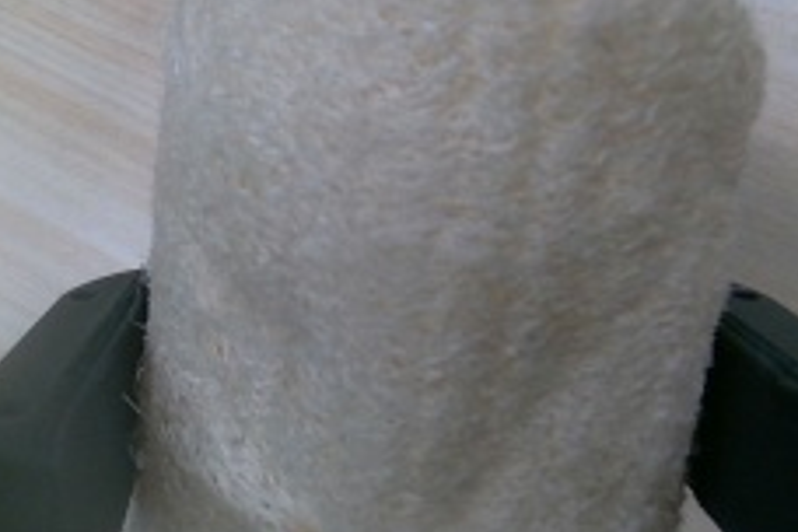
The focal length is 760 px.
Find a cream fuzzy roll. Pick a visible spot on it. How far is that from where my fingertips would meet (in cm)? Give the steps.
Where the fingertips would meet: pixel (395, 316), depth ≈ 11.2 cm
Cream fuzzy roll: pixel (442, 313), depth ≈ 6.4 cm
Ahead = object depth − fingertip depth = 6.4 − 11.2 = -4.8 cm
Right of the fingertips ≈ 0.0 cm
Down from the fingertips ≈ -0.3 cm
Total distance = √(ahead² + right² + down²) = √((-4.8)² + 0.0² + (-0.3)²) = 4.8 cm
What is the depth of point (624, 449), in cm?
7.1
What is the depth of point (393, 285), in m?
0.063
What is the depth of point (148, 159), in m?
0.159
